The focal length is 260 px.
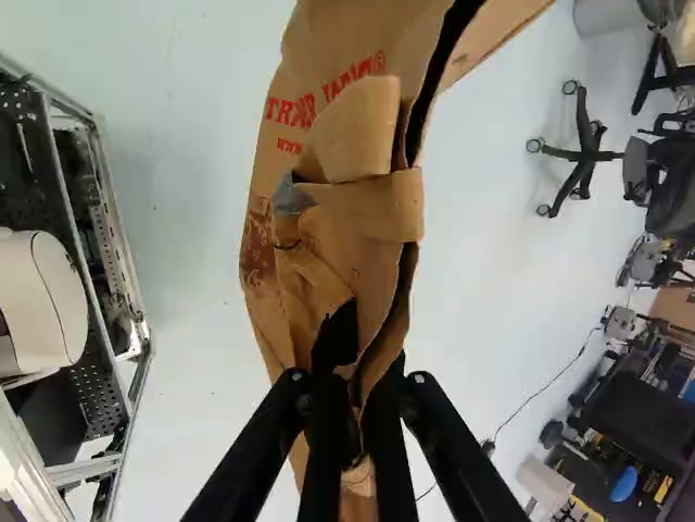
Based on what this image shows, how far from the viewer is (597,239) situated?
2.085 metres

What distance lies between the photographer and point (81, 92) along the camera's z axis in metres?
0.523

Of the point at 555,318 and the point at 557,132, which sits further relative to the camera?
the point at 555,318

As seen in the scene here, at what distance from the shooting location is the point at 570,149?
5.010 ft

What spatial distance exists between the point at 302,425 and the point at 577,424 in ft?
13.417

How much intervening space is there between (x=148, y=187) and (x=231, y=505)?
77.7 centimetres

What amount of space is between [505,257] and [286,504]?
162.5 centimetres

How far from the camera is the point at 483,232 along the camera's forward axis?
4.293 ft

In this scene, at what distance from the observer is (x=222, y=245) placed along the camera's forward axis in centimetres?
73.7

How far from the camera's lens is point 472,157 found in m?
1.135

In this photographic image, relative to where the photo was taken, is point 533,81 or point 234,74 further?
point 533,81

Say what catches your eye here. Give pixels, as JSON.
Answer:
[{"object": "folded paper strip", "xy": [364, 208]}]

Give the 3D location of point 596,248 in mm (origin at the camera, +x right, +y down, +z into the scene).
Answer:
(1991, -202, 2119)

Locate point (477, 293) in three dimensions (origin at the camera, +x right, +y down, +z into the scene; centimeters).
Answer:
(65.2, 11.2, 141.2)

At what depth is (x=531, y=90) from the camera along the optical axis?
1.221 metres

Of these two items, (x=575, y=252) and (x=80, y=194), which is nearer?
(x=80, y=194)

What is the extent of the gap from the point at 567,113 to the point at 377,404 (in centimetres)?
199.7

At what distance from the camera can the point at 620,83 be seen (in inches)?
66.00
